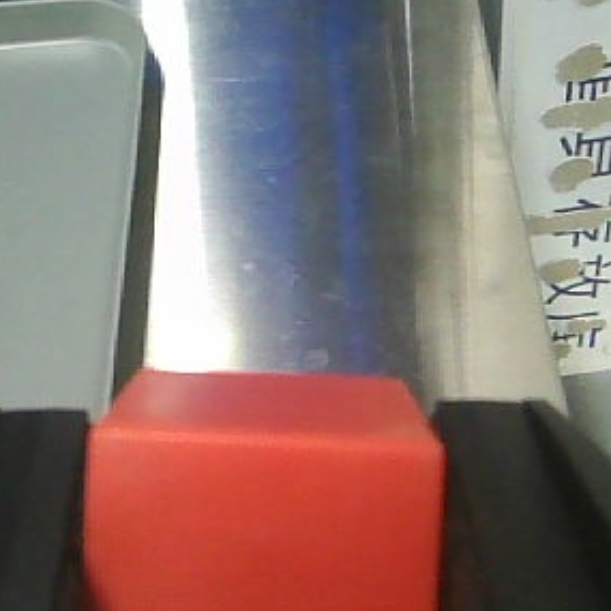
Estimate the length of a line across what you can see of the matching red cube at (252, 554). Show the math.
Actual size ≈ 3.2 cm
Opposite edges: (84, 554), (440, 554)
Size in the image = 440 - 84 = 356 px
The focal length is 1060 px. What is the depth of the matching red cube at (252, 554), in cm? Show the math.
Depth = focal length · actual size / size in the image = 1060 · 3.2 / 356 = 9.5 cm
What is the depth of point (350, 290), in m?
0.35
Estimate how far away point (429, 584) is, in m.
0.10
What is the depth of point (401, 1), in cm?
44.3
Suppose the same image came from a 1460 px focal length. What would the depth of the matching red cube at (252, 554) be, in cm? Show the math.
Depth = focal length · actual size / size in the image = 1460 · 3.2 / 356 = 13.1 cm
